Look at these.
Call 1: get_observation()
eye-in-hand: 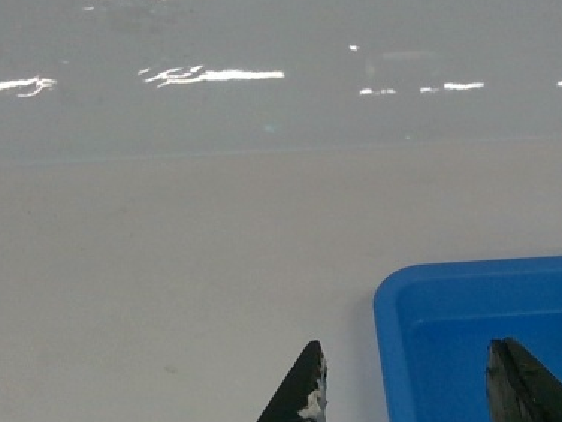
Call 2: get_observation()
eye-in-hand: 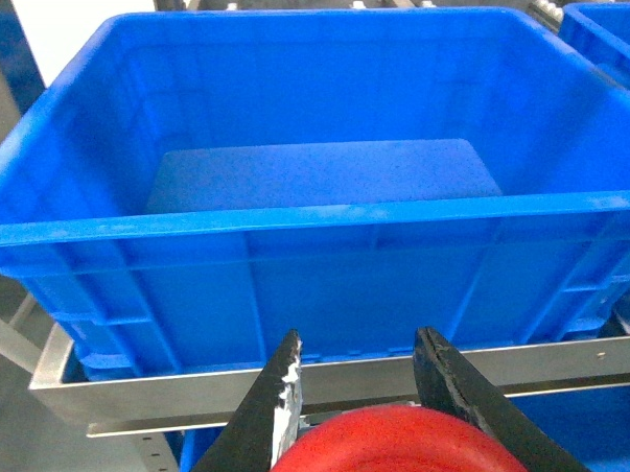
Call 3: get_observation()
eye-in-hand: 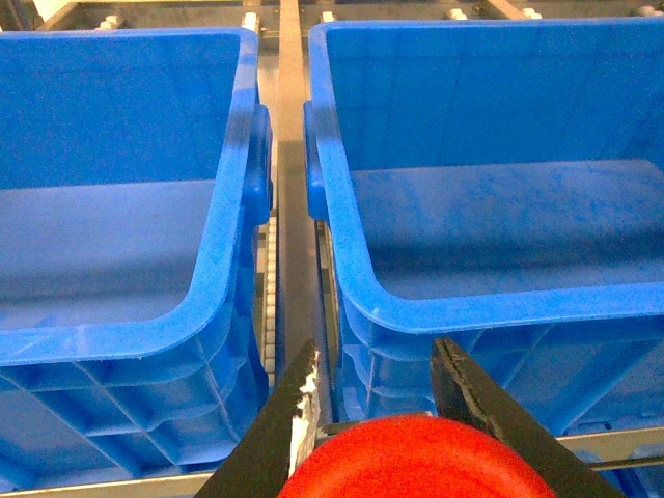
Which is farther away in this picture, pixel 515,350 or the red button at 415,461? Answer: pixel 515,350
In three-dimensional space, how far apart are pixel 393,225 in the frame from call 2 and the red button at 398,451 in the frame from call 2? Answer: 160 mm
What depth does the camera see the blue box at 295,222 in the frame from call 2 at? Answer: 201 mm
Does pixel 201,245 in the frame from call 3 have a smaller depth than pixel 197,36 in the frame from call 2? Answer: yes
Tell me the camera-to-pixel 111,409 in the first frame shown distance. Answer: 356 mm
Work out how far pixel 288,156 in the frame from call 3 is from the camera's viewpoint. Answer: 472 mm
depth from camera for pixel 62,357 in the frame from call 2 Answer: 302 mm
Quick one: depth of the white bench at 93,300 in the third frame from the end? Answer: 431 mm
